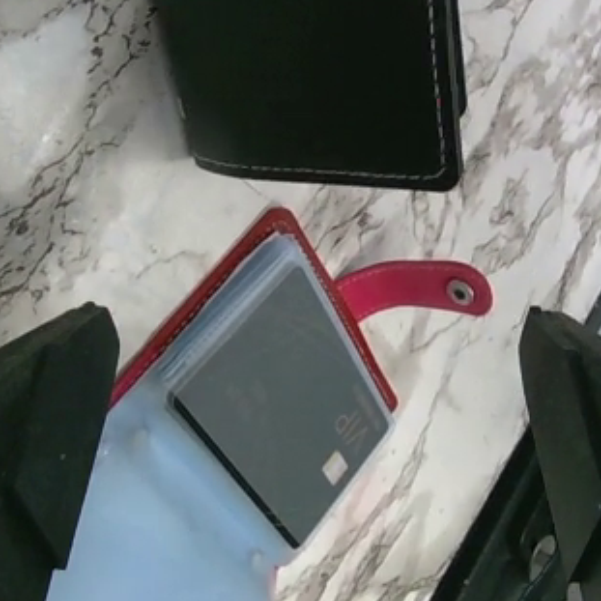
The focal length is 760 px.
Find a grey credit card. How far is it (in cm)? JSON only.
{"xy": [281, 400], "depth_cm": 22.9}
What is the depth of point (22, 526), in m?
0.11
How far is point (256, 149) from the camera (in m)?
0.18
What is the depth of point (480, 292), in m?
0.24
